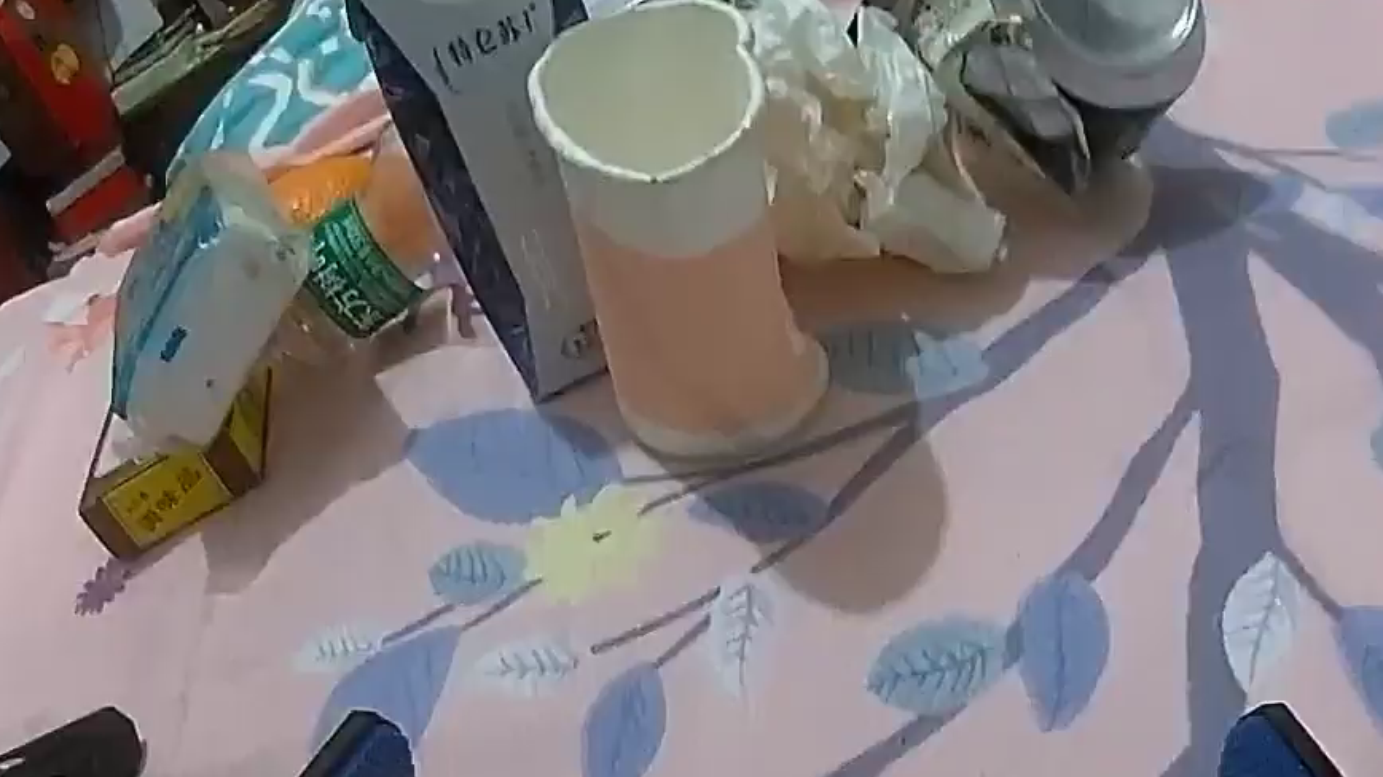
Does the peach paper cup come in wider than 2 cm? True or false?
true
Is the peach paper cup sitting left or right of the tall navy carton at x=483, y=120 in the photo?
right
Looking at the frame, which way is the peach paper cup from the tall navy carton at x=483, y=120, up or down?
down
